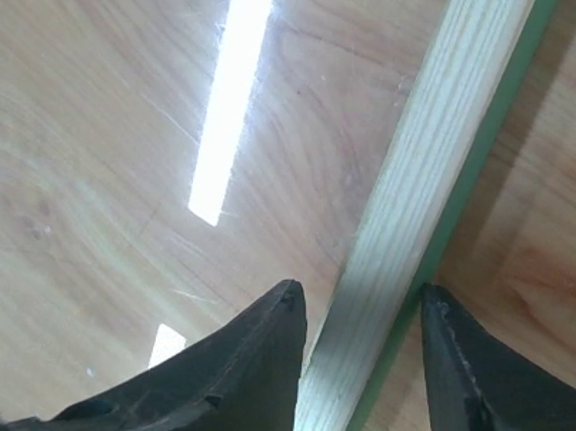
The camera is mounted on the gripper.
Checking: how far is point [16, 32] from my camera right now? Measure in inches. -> Maybe 8.2 inches.
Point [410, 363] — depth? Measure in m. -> 0.154 meters or so.
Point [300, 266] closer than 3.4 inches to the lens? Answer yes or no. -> no
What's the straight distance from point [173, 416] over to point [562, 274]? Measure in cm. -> Close to 9.3 centimeters.
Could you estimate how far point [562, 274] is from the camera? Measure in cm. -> The depth is 12.8 centimeters.
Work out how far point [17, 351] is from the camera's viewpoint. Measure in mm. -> I'd say 245 millimeters.
